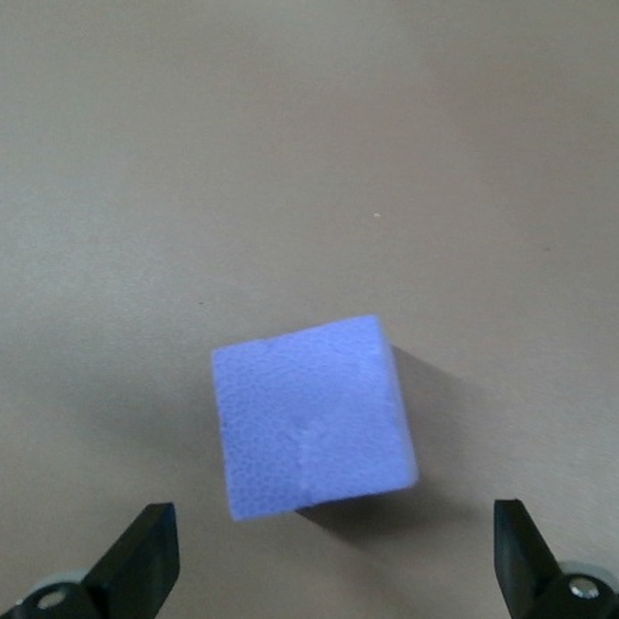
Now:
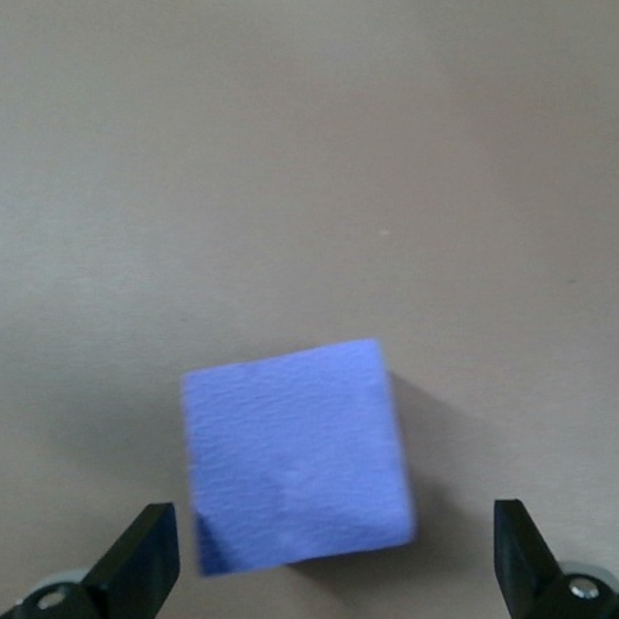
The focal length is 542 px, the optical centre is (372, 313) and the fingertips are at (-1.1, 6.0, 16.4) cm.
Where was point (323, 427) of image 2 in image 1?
[332, 392]
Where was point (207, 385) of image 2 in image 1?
[232, 359]
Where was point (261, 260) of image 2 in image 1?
[268, 246]
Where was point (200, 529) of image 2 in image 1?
[231, 480]
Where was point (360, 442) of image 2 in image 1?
[364, 404]
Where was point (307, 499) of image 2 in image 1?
[321, 452]
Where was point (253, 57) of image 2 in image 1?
[249, 61]
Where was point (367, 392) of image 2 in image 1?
[370, 360]
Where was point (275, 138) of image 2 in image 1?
[274, 135]
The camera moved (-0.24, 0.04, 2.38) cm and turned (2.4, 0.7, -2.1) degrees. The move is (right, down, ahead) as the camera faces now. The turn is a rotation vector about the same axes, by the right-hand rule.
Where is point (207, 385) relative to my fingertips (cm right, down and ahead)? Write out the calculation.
Same point in image 1: (232, 359)
Lens distortion: small, but the shift is too small to rely on once the turn is undone
Depth by eye ≈ 15.8 cm
Right of the camera = (x − centre x) × depth ÷ focal length = (207 − 372) × 15.8 ÷ 542 = -4.8 cm
Down from the camera = (y − centre y) × depth ÷ focal length = (385 − 313) × 15.8 ÷ 542 = 2.1 cm
Offset = (right, down, depth) − fingertips = (-4.8, 2.1, 15.8) − (-1.1, 6.0, 16.4) = (-3.7, -3.9, -0.6) cm
Is that point where the fingertips would close? no
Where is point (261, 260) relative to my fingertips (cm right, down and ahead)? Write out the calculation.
Same point in image 1: (268, 246)
Lens distortion: small
Corrected for the turn = (268, 246) rotated by (-2.4, -0.7, 2.1) degrees = (264, 265)
Disparity in y = 265 − 260 = 5 px, too small to triangulate
Depth by eye ≈ 23.2 cm
Right of the camera = (x − centre x) × depth ÷ focal length = (261 − 372) × 23.2 ÷ 542 = -4.8 cm
Down from the camera = (y − centre y) × depth ÷ focal length = (260 − 313) × 23.2 ÷ 542 = -2.3 cm
Offset = (right, down, depth) − fingertips = (-4.8, -2.3, 23.2) − (-1.1, 6.0, 16.4) = (-3.7, -8.3, 6.8) cm
Is that point where the fingertips would close? no
